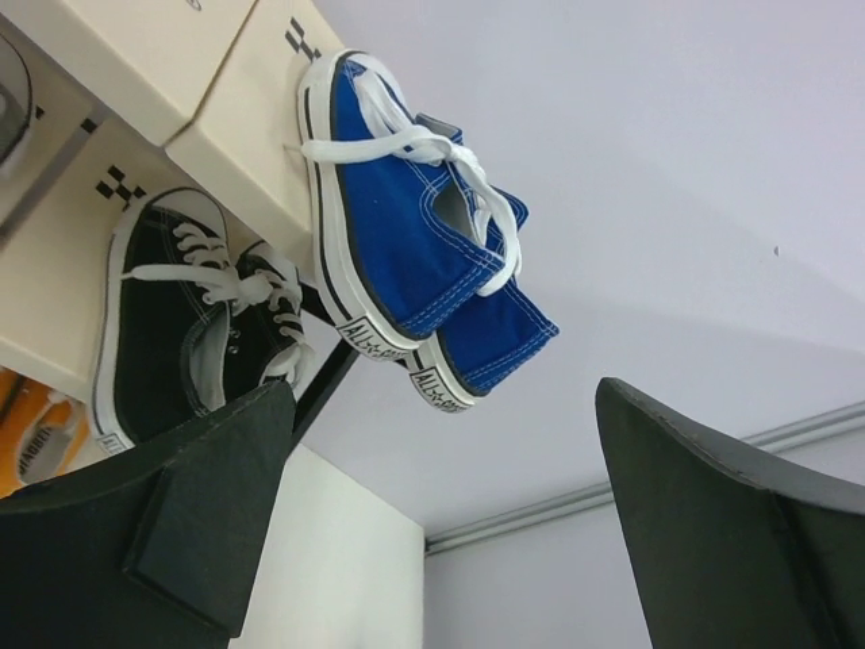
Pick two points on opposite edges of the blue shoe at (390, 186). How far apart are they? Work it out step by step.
Real size ≈ 8.7 cm
Edges: (314, 242), (454, 140)
Size in pixels = √((454 - 314)² + (242 - 140)²) = 173 px
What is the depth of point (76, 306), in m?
0.357
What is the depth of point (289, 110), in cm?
30.3
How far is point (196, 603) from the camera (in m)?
0.094
